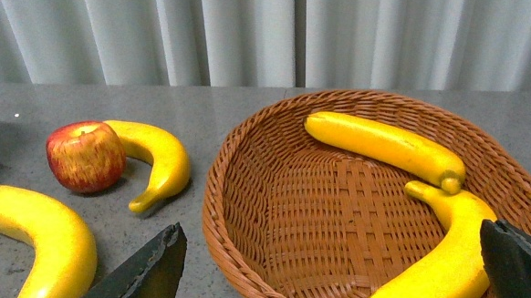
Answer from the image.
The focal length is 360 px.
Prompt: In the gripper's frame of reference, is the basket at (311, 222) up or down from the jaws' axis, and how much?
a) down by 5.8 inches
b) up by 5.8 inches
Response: a)

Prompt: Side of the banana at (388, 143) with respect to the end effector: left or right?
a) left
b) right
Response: b)

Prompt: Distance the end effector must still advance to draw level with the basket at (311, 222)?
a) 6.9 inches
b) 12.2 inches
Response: a)

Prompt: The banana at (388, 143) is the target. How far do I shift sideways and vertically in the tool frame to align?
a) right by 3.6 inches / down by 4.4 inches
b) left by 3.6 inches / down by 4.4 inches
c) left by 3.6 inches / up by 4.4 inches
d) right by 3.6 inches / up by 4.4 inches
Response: a)

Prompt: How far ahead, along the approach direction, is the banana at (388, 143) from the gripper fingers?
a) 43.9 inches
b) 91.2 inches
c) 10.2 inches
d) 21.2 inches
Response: c)

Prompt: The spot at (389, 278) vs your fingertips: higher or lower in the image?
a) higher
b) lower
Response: b)

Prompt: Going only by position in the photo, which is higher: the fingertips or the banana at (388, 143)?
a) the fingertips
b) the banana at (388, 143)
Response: b)

